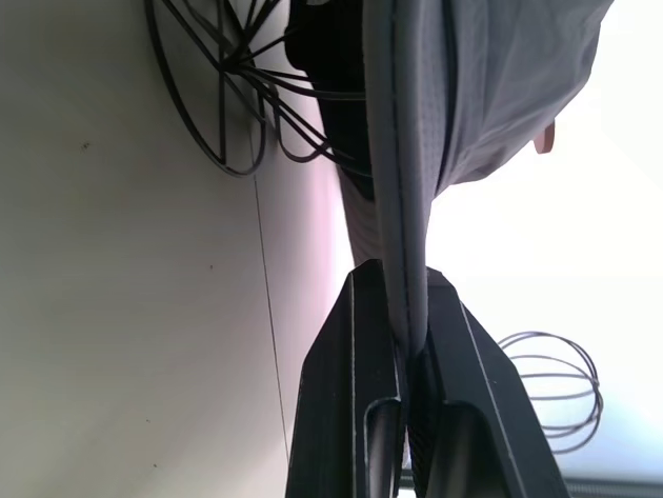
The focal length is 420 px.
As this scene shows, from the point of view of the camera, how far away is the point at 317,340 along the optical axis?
0.067 metres

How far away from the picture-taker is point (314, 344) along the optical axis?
67mm

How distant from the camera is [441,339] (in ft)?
0.211

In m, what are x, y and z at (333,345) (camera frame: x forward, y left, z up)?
(0.065, 0.000, -0.015)

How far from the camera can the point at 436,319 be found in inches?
2.67

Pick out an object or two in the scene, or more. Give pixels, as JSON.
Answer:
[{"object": "hat stand", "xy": [242, 90]}]

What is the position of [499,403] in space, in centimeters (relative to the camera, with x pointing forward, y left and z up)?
(5.9, -2.4, -2.2)

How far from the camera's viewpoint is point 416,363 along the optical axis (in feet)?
0.215

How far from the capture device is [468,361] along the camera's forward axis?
6.2 cm

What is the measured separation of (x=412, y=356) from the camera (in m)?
0.065

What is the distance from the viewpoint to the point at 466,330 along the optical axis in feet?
0.218

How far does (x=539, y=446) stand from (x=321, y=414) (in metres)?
0.031
